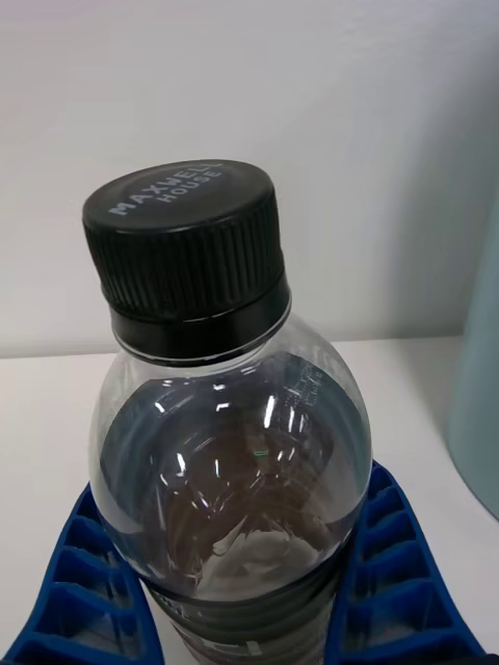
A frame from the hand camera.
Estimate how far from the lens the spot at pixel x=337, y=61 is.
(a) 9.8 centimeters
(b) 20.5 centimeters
(b) 20.5 centimeters

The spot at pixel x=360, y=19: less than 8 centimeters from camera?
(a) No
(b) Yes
(a) No

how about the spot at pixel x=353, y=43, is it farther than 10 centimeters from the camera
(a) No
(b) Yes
(b) Yes

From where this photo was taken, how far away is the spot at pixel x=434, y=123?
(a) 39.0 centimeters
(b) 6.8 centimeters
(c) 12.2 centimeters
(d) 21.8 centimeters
(d) 21.8 centimeters

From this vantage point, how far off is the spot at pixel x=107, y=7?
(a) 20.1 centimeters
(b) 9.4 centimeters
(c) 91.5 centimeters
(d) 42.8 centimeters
(a) 20.1 centimeters

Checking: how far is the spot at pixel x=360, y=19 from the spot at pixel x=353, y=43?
0.9 centimeters.

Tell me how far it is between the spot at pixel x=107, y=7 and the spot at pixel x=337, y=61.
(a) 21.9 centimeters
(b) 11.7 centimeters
(b) 11.7 centimeters

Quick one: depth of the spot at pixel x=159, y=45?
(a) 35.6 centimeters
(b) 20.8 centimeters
(b) 20.8 centimeters

